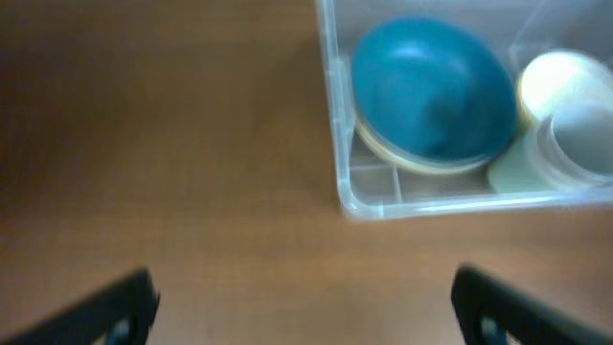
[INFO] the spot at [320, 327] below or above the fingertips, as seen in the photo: Below.
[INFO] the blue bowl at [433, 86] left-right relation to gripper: Right.
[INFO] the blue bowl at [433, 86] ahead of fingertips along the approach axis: 352mm.
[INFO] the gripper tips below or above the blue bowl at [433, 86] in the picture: Below.
